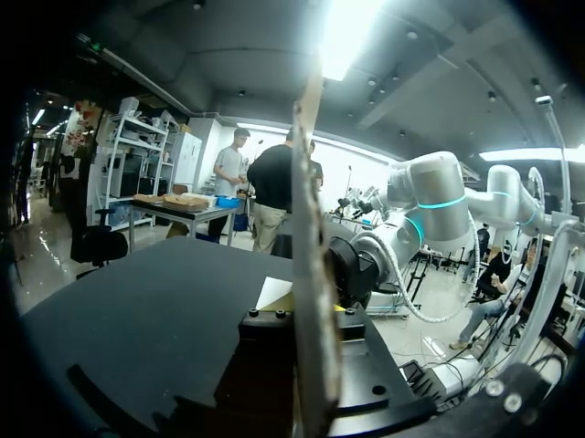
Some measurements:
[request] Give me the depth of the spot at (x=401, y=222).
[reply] about 0.36 meters
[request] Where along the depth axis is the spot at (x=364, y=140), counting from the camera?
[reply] about 4.18 meters
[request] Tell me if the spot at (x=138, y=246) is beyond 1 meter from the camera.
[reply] yes
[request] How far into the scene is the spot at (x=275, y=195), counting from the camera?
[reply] about 1.63 meters
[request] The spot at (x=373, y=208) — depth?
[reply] about 1.44 meters
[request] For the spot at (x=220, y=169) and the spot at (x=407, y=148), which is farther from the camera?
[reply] the spot at (x=407, y=148)
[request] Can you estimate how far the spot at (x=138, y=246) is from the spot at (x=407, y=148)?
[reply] about 5.96 meters
